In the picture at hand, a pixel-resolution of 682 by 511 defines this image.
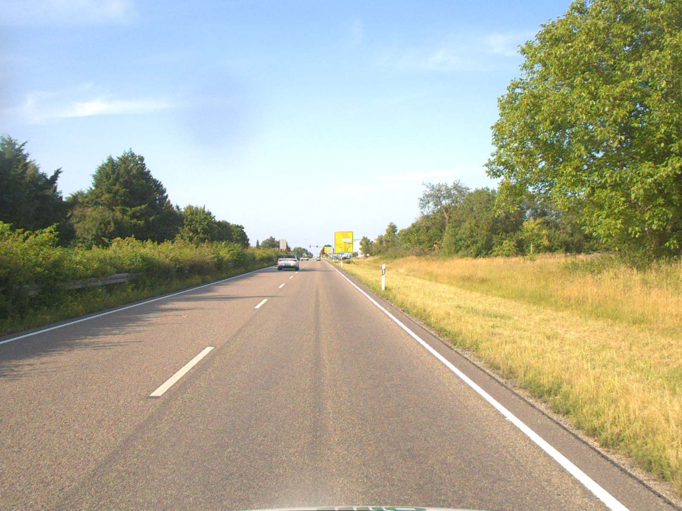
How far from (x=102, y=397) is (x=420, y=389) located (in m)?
3.51

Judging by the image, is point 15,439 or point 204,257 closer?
point 15,439

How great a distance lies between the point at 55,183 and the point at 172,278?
4304 cm

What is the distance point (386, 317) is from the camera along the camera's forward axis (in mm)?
17045

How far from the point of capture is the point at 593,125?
25.8 metres

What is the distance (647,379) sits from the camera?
330 inches

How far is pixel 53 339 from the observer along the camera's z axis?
40.3 feet

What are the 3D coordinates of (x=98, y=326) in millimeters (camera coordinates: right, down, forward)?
(-5124, 1438, 14491)

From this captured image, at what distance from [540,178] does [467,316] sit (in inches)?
588

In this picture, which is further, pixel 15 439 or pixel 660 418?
pixel 660 418

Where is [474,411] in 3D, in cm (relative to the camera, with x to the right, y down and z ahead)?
(132, 148, 687)

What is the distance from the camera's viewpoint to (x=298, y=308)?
762 inches

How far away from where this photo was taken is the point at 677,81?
64.8 feet

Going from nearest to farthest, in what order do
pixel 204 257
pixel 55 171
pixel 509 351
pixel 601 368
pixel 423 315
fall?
pixel 601 368 → pixel 509 351 → pixel 423 315 → pixel 204 257 → pixel 55 171

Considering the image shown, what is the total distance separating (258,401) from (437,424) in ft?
6.48

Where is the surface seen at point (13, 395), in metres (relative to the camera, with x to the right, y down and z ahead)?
(-3.52, 1.43, 7.37)

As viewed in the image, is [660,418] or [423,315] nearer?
[660,418]

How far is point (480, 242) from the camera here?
78031 millimetres

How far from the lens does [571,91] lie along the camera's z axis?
77.9 feet

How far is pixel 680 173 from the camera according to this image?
21.2 meters

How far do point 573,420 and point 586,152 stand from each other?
19053 mm

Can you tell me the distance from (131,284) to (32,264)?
27.1ft

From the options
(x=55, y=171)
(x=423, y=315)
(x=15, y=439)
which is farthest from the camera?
(x=55, y=171)
